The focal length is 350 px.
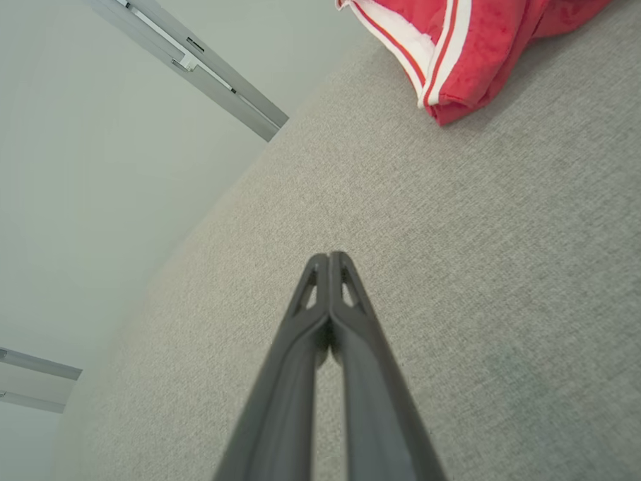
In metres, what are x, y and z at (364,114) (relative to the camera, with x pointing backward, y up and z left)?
(-0.288, 0.104, -0.036)

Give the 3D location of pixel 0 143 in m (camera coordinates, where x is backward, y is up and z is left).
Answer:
(-0.665, 0.193, 0.639)

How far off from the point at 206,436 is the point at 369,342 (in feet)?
0.747

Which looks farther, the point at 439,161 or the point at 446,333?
the point at 439,161

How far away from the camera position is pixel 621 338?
122 mm

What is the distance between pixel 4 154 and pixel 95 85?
248 millimetres

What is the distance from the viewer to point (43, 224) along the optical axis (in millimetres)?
790

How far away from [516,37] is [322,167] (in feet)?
0.531

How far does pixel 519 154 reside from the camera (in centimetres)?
17.2

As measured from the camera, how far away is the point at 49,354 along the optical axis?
3.400 ft

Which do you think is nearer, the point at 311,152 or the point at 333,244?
the point at 333,244

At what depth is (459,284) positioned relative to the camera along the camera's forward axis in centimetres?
16.7

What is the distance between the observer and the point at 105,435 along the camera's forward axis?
37.8 cm

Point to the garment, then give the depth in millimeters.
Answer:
(473, 24), 175 millimeters

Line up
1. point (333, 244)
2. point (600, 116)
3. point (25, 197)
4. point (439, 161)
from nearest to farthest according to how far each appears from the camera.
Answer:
point (600, 116)
point (439, 161)
point (333, 244)
point (25, 197)

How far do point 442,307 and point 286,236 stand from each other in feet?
0.483

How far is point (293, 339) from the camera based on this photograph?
7.4cm

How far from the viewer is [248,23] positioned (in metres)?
0.644
